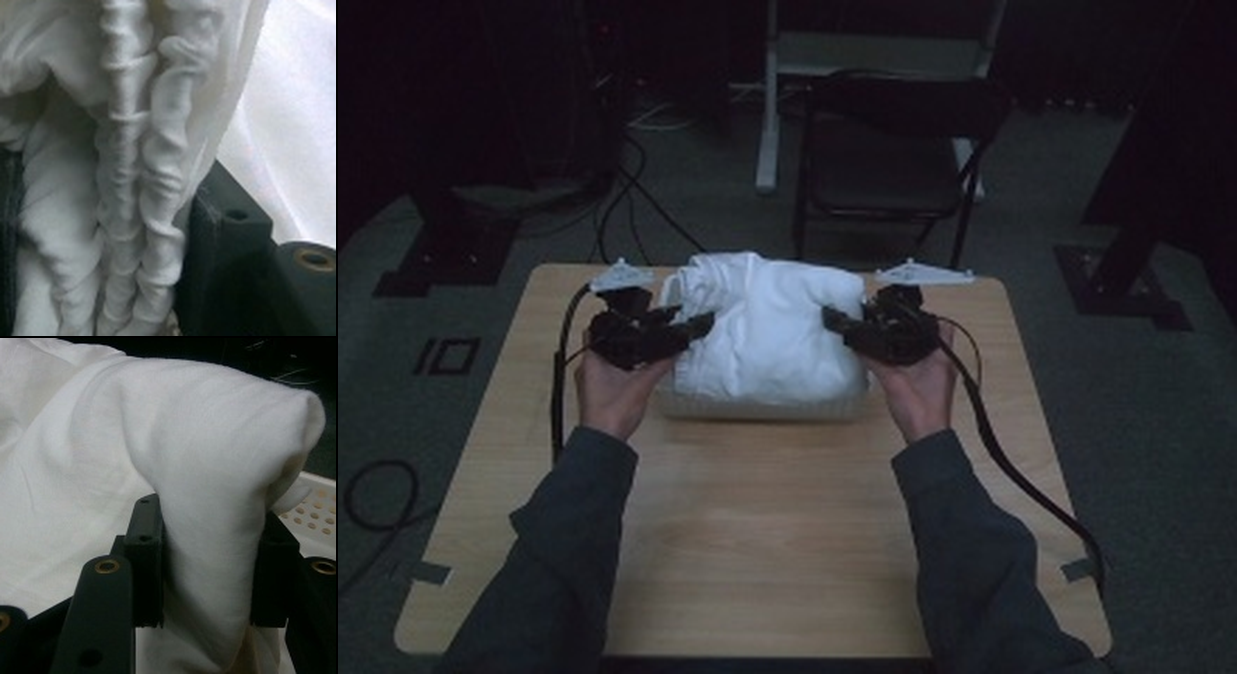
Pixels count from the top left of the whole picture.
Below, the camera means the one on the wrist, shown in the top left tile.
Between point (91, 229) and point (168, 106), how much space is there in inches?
1.04

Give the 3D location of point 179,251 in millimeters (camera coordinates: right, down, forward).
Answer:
(1, 14, 83)

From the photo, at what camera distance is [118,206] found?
0.263ft

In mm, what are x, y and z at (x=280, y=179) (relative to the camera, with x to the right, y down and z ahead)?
(26, 3, 128)

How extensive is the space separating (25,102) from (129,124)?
0.027m

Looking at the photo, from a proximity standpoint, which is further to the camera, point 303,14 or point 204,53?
point 303,14

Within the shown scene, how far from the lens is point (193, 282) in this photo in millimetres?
81

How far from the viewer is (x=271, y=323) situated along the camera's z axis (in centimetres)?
7.4

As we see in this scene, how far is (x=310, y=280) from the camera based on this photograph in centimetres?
7.2

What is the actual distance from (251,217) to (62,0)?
0.046 metres

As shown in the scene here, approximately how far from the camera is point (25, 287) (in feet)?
0.269

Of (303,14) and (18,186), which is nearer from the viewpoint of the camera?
(18,186)

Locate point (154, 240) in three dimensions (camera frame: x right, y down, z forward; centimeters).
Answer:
(-0.2, 1.2, 8.1)

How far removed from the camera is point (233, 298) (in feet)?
0.260

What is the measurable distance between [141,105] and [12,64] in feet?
0.081

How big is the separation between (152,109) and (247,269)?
28mm

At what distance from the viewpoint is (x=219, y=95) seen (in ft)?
0.261

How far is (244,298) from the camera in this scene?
0.080 meters

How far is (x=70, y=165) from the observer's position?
0.090m

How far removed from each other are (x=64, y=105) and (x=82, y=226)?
24 millimetres
